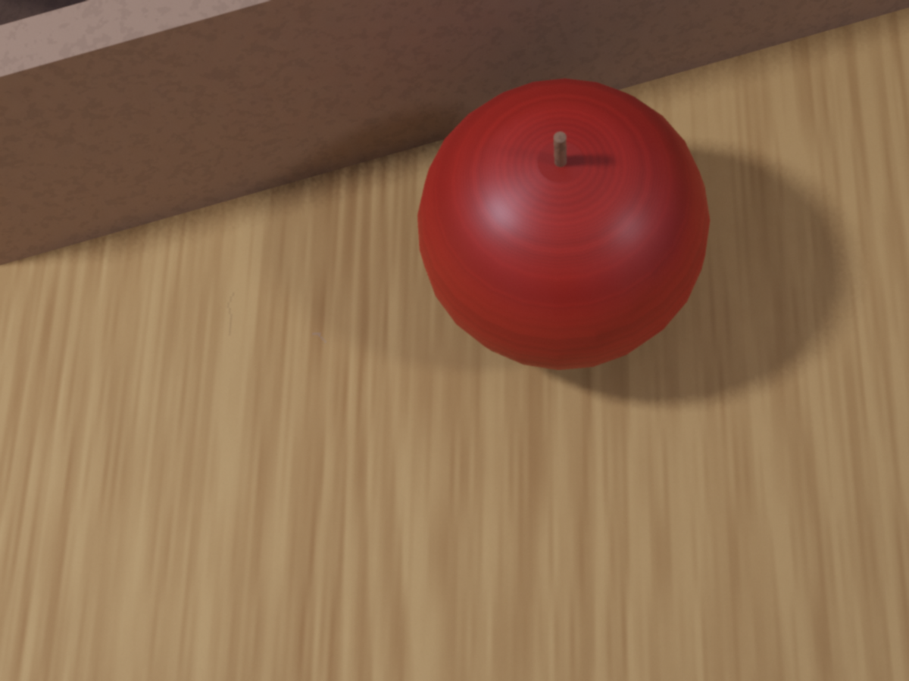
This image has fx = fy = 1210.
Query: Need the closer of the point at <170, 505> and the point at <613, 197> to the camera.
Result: the point at <613, 197>
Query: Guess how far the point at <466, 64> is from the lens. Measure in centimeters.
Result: ~29.4 centimetres
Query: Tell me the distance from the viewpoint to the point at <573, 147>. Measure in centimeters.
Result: ~25.0 centimetres
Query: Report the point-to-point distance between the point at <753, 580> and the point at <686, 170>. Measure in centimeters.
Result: ~9.5 centimetres
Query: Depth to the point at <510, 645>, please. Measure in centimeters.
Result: ~27.7 centimetres
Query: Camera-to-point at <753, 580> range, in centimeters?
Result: ~27.7 centimetres
